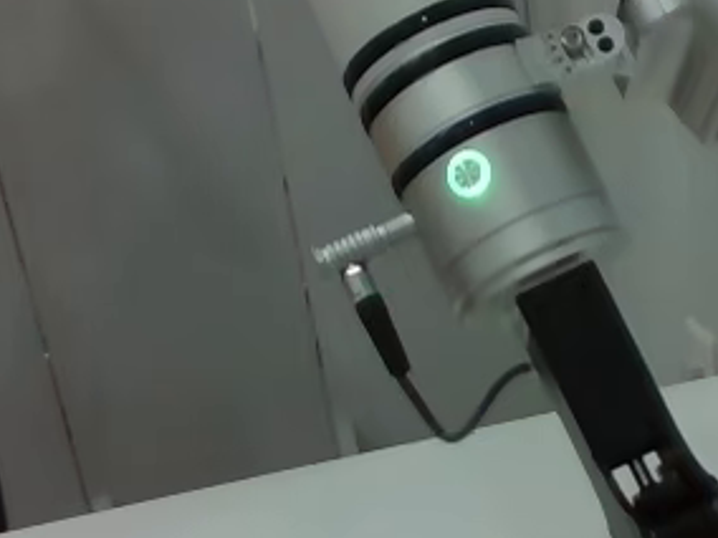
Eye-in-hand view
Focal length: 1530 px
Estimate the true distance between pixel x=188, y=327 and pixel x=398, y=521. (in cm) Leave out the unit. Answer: 130.4
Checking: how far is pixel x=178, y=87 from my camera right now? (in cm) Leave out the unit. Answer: 190.2
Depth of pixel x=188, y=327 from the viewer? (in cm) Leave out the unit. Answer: 201.4
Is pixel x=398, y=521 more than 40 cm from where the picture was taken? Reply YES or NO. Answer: YES
